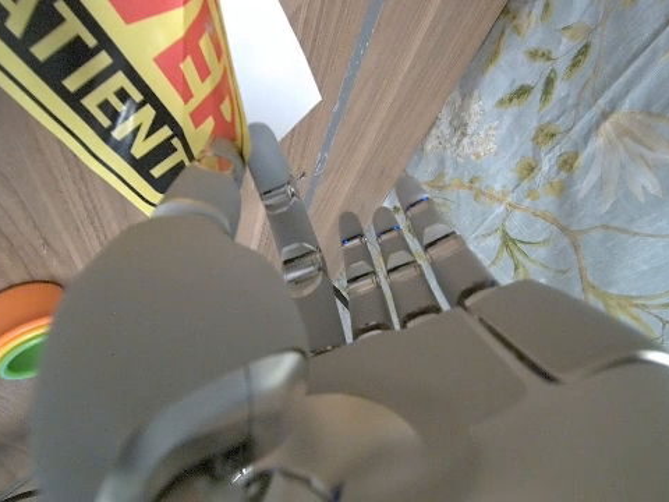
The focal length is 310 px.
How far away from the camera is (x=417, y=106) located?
0.447 m

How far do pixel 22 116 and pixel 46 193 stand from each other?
48mm

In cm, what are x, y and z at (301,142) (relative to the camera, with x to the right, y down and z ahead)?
(-3.4, -10.3, 32.5)

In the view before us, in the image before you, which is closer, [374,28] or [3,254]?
[3,254]

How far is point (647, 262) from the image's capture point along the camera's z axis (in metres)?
0.386

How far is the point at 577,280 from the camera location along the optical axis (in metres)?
0.458

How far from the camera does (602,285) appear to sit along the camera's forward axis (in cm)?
43.4

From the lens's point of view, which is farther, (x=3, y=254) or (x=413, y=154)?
(x=413, y=154)

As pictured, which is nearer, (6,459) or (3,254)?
(3,254)

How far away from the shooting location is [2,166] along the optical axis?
16.5cm

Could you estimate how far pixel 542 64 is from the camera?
15.38 inches

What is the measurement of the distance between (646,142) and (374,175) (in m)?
0.326

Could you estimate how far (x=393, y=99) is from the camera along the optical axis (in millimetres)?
391

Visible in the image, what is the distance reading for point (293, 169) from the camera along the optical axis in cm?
34.8

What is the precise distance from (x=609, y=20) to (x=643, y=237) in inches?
8.99

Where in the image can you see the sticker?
[103, 75]

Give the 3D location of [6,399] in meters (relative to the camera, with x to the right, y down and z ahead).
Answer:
(-0.319, 0.133, 0.296)

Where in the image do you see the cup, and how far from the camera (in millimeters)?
[16, 331], 198 millimeters

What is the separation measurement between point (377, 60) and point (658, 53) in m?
0.279
